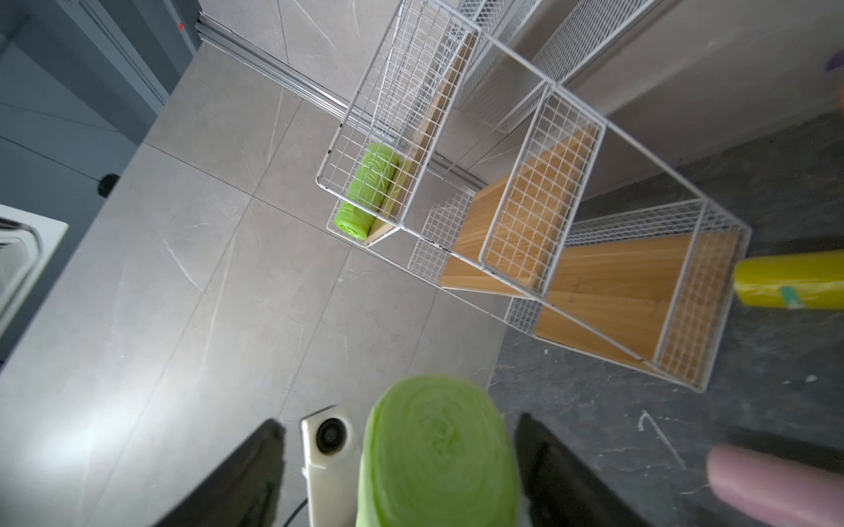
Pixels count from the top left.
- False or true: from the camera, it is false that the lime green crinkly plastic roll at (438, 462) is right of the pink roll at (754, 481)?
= true
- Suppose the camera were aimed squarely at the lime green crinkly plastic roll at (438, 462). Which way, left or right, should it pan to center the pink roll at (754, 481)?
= right
